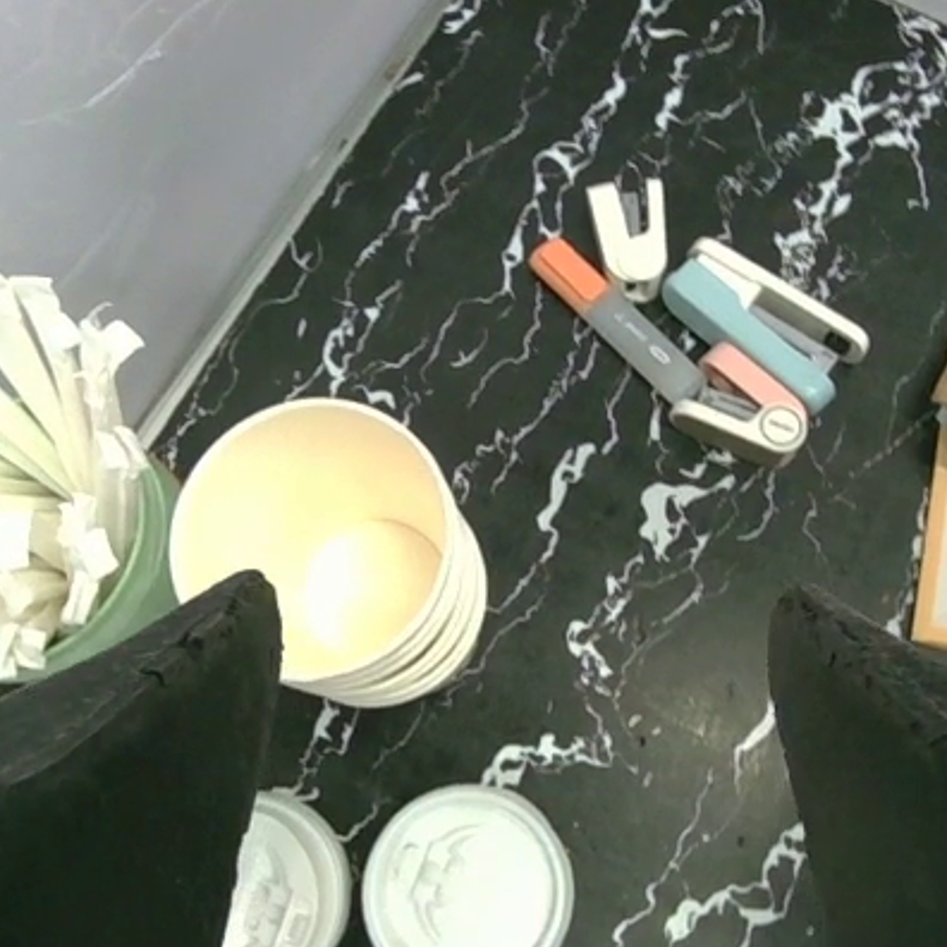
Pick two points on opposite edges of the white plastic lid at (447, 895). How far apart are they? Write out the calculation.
Real size ≈ 9.2 cm
Opposite edges: (364, 895), (572, 895)
Size in pixels = 572 - 364 = 208 px
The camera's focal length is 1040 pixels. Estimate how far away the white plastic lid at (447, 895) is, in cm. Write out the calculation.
Depth = focal length × real size / size in pixels = 1040 × 9.2 / 208 = 46.0 cm
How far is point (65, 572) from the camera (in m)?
0.322
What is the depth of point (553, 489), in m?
0.536
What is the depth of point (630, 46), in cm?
61.3
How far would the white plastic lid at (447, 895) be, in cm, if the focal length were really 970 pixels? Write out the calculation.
Depth = focal length × real size / size in pixels = 970 × 9.2 / 208 = 42.9 cm
